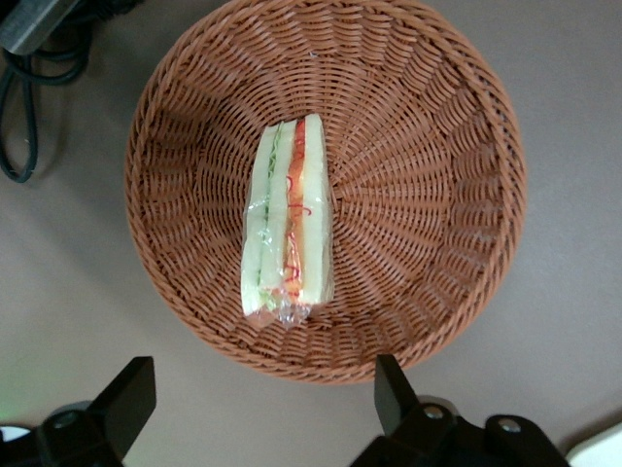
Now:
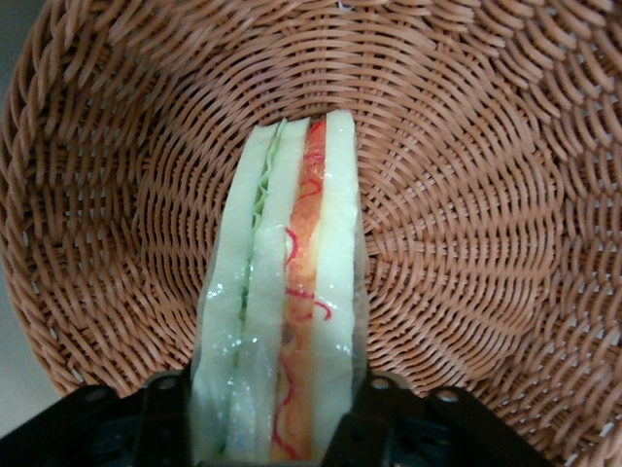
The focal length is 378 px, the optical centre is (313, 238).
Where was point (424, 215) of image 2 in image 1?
[366, 172]
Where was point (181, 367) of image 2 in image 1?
[226, 279]
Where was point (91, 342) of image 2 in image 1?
[174, 261]
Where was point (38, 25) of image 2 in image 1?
[152, 79]
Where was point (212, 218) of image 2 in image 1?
[242, 183]
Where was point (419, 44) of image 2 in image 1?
[357, 73]
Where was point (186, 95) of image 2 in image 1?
[224, 110]
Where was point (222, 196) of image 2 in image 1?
[247, 168]
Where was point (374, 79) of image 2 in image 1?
[332, 94]
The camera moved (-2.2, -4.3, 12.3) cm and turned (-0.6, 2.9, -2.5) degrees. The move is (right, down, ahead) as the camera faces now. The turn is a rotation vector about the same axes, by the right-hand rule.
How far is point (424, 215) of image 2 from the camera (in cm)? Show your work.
Match in image 1: (366, 172)
Lens distortion: small
With the camera's turn undone = (366, 172) rotated by (0.6, -2.9, 2.5) degrees = (350, 170)
Disparity in x = 350 − 424 = -74 px
Pixels from centre = 350 − 313 = 37 px
Depth = (focal length × move right − pixels from centre × move ahead) ÷ disparity = (378 × (-2.2) − 37 × 12.3) ÷ (-74) = (-831.6 − 455.1) ÷ (-74) = -1286.7 ÷ (-74) = 17.4 cm
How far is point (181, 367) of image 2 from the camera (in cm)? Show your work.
Match in image 1: (226, 279)
Lens distortion: small
With the camera's turn undone = (226, 279) rotated by (0.6, -2.9, 2.5) degrees = (204, 271)
Disparity in y = 271 − 367 = -96 px
Pixels from centre = 271 − 238 = 33 px
Depth = (focal length × move down − pixels from centre × move ahead) ÷ disparity = (378 × (-4.3) − 33 × 12.3) ÷ (-96) = (-1625.4 − 405.9) ÷ (-96) = -2031.3 ÷ (-96) = 21.2 cm
